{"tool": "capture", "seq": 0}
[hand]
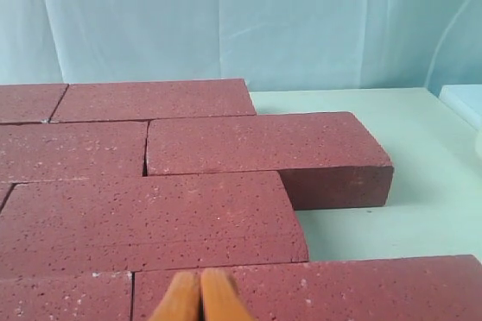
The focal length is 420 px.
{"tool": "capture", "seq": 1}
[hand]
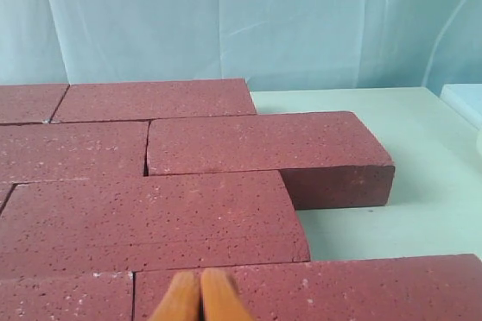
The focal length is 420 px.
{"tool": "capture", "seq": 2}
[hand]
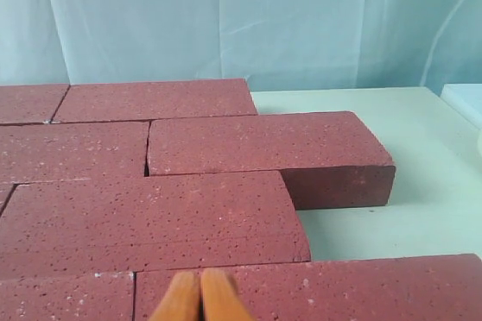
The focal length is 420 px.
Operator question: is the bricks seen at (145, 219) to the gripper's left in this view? Yes.
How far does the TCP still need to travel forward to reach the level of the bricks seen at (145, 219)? 20.6 cm.
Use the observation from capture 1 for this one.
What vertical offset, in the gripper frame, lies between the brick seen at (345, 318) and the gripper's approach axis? Down: 9.1 cm.
